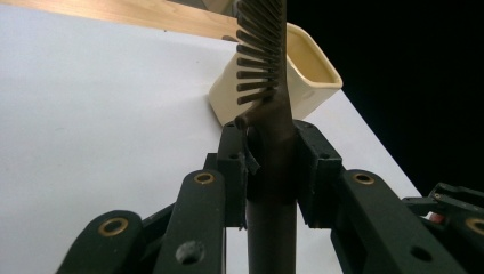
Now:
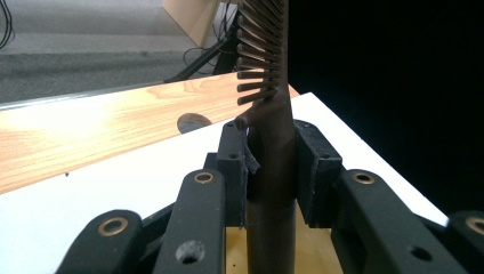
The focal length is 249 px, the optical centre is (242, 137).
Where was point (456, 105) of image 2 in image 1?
[425, 111]
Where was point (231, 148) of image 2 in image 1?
on the gripper
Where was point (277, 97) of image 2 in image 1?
on the gripper
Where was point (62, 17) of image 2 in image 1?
out of view
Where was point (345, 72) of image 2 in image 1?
[343, 68]
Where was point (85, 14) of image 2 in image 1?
out of view
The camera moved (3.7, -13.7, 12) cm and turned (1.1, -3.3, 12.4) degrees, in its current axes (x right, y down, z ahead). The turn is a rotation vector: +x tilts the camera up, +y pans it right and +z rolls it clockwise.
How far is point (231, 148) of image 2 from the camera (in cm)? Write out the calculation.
Match in image 1: it moves with the camera, so can't triangulate
Depth ≈ 8.5 cm
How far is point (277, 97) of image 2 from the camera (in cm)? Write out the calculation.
Match in image 1: it moves with the camera, so can't triangulate
Depth ≈ 9.0 cm
